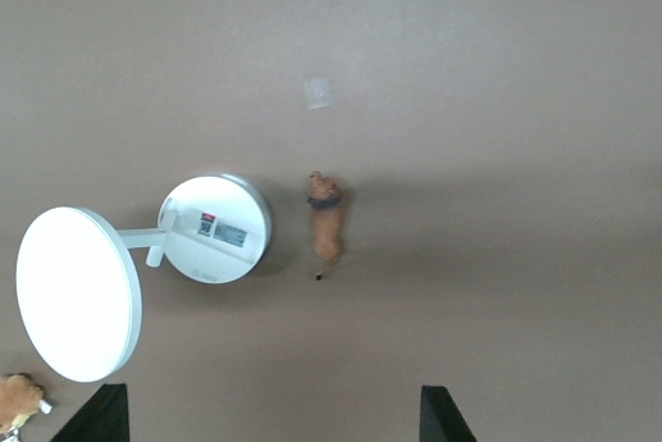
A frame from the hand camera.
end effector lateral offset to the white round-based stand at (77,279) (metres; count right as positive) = -0.140
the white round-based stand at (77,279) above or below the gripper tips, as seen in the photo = above
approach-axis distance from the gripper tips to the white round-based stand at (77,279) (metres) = 0.158
